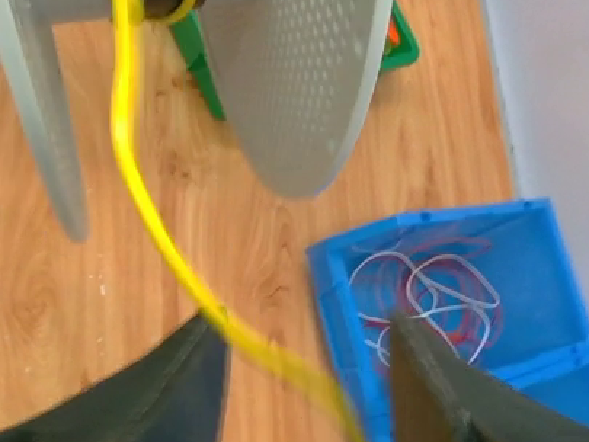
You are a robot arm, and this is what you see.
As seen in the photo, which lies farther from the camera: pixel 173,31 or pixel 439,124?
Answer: The farther one is pixel 439,124.
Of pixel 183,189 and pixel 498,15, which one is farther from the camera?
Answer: Pixel 498,15 is the farther one.
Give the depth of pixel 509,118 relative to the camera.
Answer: Its depth is about 0.822 m.
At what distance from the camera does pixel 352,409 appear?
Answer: 0.516 m, roughly.
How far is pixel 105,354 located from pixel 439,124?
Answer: Approximately 0.468 m.
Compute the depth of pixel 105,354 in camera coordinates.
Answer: Looks like 0.464 m.
